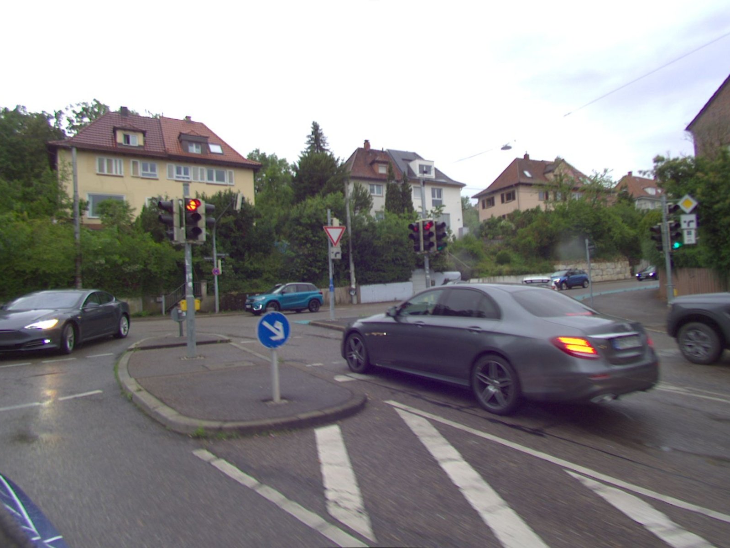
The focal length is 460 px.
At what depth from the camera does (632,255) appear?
55242mm

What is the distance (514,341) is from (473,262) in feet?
135

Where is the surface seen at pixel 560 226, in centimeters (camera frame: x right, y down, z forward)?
(2104, -498, 4815)

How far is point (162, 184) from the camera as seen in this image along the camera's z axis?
3797cm

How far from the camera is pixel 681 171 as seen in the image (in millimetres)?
15574

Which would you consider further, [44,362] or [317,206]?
[317,206]

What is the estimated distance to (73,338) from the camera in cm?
1075

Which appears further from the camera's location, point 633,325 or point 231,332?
point 231,332

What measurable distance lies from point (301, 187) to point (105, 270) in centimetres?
2062

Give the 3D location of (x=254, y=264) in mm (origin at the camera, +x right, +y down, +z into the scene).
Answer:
(-7684, -665, 32027)

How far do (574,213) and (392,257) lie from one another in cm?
2553

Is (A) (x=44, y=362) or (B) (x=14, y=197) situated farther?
(B) (x=14, y=197)

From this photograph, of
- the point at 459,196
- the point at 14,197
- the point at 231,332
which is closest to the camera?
the point at 231,332

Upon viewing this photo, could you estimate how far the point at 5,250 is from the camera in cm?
2347

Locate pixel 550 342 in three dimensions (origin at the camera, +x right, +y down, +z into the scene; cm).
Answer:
(187, 67, 455)

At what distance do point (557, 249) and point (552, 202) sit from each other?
25.4 feet

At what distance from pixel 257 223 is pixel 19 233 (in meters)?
13.1

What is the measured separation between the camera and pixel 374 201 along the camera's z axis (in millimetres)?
48656

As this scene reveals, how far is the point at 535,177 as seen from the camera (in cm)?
6261

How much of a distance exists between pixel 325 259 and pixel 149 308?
12255mm

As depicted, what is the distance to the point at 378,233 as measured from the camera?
121 feet

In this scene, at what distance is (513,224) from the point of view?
59315mm

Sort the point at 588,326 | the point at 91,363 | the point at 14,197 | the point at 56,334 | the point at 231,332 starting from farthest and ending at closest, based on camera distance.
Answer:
1. the point at 14,197
2. the point at 231,332
3. the point at 56,334
4. the point at 91,363
5. the point at 588,326
